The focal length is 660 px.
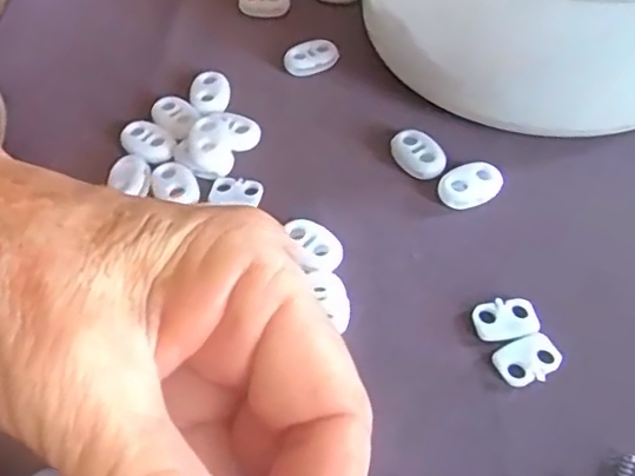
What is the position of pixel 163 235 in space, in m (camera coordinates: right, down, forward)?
(-0.031, -0.001, 0.134)

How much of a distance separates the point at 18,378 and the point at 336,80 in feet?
0.613

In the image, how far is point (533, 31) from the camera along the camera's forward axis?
0.195 meters

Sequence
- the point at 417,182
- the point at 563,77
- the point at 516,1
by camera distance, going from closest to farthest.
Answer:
the point at 516,1
the point at 563,77
the point at 417,182

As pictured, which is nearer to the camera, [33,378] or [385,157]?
[33,378]

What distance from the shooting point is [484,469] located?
0.172 meters

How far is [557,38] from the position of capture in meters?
0.195

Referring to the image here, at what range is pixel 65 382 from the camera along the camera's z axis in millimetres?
113

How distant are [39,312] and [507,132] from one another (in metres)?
0.178

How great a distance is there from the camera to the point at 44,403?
113mm

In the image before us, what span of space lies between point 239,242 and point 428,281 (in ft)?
0.300

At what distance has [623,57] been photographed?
7.77 inches

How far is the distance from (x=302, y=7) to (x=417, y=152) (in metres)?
0.109

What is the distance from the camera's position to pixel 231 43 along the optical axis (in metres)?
0.285

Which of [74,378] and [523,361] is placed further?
[523,361]

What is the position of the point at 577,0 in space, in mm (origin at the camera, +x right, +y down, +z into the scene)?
(71, -65, 179)

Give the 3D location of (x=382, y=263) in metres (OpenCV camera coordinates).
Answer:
(0.021, 0.008, 0.216)

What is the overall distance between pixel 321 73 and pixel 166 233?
154mm

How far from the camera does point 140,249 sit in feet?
0.434

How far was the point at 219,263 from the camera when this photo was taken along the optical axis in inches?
5.18

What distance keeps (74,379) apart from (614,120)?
19.2cm

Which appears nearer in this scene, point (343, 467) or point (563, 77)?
point (343, 467)

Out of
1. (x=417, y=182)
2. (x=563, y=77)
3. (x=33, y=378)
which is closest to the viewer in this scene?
(x=33, y=378)
